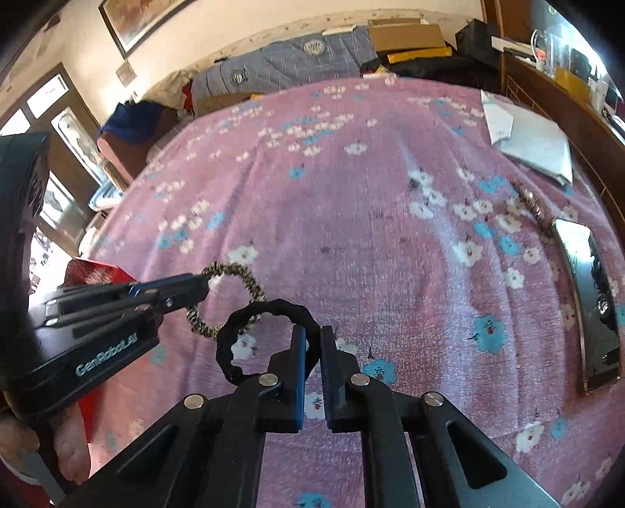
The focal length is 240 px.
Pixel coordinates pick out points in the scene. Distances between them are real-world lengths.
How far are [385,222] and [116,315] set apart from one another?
0.633 ft

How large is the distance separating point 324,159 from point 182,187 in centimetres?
22.9

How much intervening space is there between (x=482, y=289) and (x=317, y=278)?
0.409 ft

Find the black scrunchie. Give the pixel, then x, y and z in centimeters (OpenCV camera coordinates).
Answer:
(257, 335), at (-3.7, 4.8, 16.9)

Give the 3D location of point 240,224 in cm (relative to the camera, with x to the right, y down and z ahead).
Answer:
(-6.9, -4.6, 23.6)

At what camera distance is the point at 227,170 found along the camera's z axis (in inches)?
12.13

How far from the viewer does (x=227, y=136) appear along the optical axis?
1.270ft

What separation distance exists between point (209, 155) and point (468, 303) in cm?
42.4

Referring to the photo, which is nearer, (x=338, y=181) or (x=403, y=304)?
(x=403, y=304)

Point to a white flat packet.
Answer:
[535,144]

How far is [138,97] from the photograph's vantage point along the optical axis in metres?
1.146

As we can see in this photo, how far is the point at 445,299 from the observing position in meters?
0.143

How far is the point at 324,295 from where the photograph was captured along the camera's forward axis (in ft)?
0.562

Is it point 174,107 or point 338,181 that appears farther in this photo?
point 174,107

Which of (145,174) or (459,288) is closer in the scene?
(459,288)

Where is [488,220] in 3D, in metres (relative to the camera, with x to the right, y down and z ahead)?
(0.156, -0.042, 0.162)

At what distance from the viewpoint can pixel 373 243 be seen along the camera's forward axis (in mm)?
182

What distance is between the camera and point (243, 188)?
269mm

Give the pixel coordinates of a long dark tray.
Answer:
(593, 296)

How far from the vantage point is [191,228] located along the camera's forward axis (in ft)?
0.849
